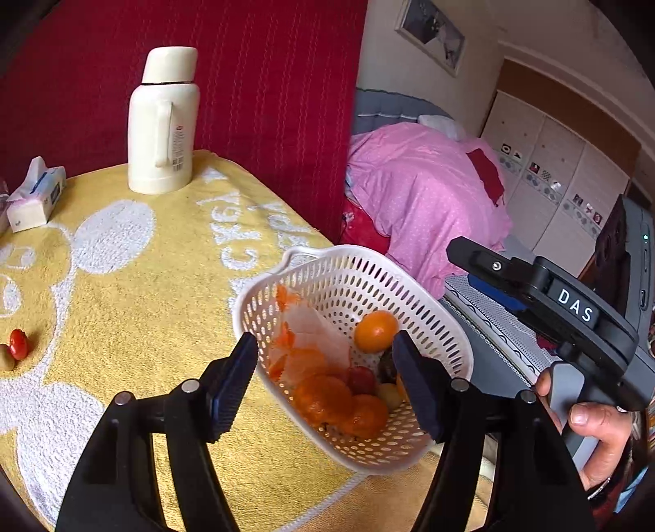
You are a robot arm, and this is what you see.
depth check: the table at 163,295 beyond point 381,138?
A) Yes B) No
B) No
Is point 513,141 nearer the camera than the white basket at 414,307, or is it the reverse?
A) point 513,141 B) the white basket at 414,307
B) the white basket at 414,307
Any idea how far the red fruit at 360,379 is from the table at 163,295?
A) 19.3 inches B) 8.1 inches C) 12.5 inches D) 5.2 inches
B) 8.1 inches
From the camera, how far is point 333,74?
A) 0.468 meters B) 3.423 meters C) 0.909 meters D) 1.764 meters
C) 0.909 meters
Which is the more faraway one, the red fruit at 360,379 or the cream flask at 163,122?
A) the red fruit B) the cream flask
B) the cream flask
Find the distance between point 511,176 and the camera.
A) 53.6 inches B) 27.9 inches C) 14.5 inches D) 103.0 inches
D) 103.0 inches
